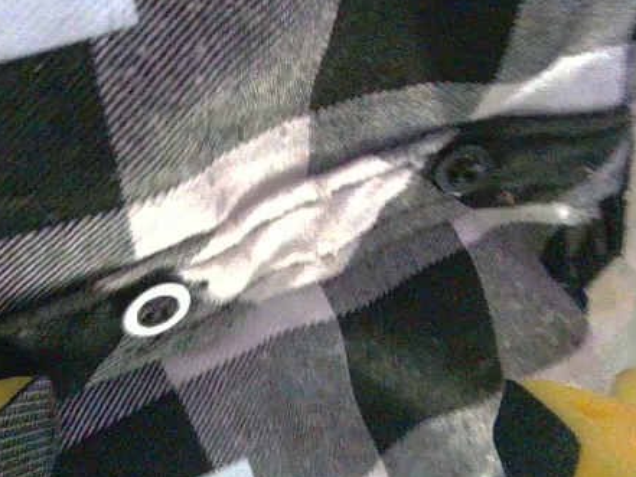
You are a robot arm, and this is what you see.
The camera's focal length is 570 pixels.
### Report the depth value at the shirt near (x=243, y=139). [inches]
3.6 in, roughly.

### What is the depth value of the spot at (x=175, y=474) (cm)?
The camera is 10.7 cm from the spot at (x=175, y=474).

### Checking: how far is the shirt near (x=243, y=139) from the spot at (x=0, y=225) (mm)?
They're about 39 mm apart.

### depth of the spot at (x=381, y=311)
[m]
Somewhere near 0.124 m.

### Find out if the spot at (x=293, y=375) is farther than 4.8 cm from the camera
Yes.

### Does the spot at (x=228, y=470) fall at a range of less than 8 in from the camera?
Yes.

